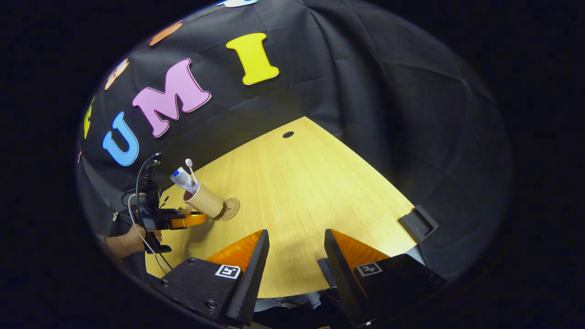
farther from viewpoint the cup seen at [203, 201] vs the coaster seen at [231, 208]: the coaster
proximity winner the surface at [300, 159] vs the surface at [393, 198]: the surface at [393, 198]
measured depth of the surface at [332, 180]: 36.7 centimeters
